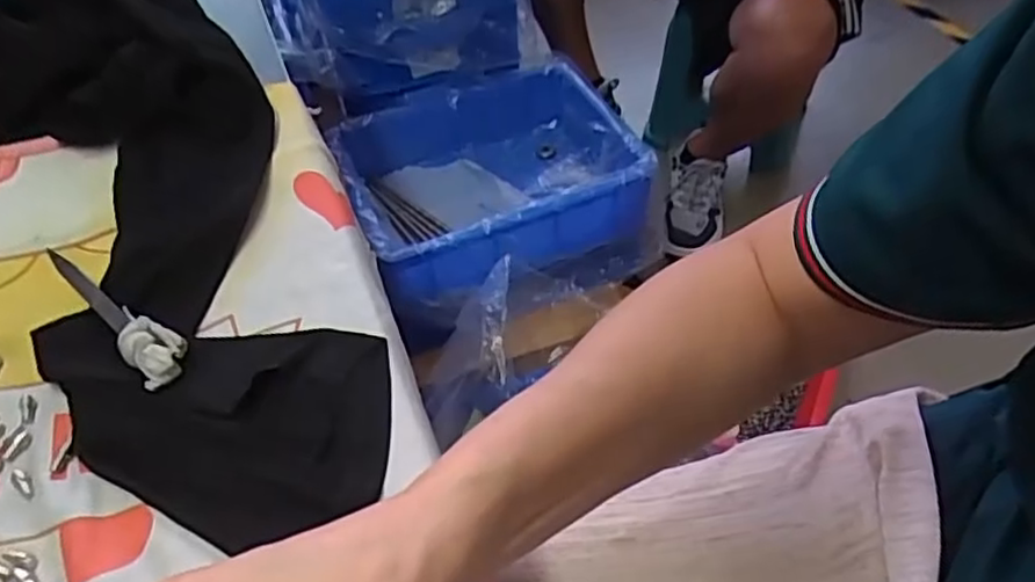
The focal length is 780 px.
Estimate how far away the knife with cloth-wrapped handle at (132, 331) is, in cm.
35.5
